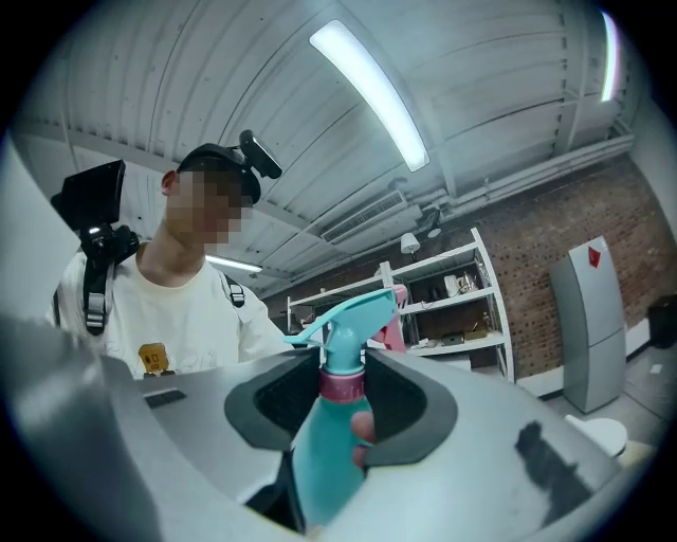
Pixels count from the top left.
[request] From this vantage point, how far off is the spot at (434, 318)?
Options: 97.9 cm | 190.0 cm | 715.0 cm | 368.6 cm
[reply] 190.0 cm
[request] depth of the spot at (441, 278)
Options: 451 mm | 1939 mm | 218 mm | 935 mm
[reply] 1939 mm
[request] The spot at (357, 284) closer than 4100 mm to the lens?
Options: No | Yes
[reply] Yes
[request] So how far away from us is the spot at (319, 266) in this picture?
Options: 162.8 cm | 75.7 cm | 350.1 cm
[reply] 350.1 cm
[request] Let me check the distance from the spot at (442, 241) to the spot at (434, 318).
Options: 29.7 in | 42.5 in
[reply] 42.5 in
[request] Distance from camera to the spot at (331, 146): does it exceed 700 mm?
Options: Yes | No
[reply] Yes
